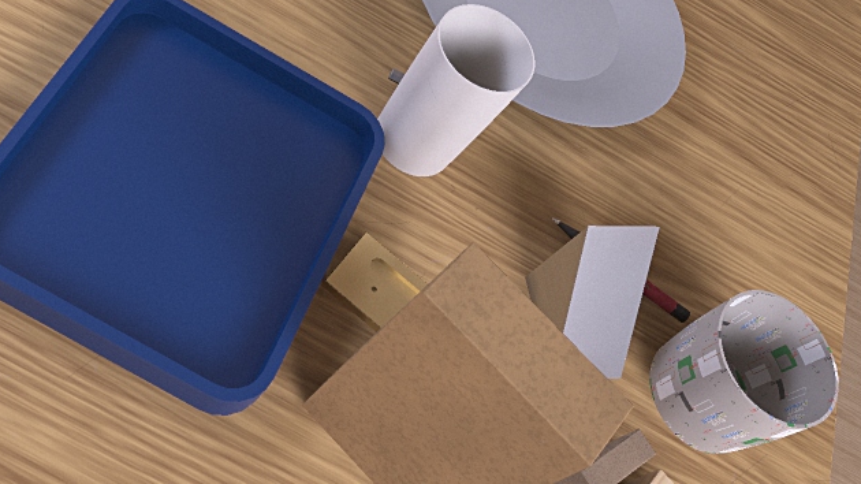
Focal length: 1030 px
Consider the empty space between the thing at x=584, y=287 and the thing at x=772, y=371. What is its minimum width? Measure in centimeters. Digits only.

2.5

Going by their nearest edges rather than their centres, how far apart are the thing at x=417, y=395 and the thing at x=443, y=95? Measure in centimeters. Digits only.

15.8

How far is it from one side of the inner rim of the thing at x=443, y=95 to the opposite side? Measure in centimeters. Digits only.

7.0

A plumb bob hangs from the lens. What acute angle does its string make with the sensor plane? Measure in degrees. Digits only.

54

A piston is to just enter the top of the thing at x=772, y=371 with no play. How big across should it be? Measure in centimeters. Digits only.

9.2

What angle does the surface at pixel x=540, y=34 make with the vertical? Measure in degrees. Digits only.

90

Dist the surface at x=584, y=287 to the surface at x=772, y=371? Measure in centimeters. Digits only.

17.4

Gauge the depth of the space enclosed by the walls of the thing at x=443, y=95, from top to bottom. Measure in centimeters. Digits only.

11.9

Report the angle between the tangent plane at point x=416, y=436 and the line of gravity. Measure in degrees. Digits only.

0

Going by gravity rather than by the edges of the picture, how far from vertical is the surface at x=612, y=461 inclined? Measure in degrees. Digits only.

90

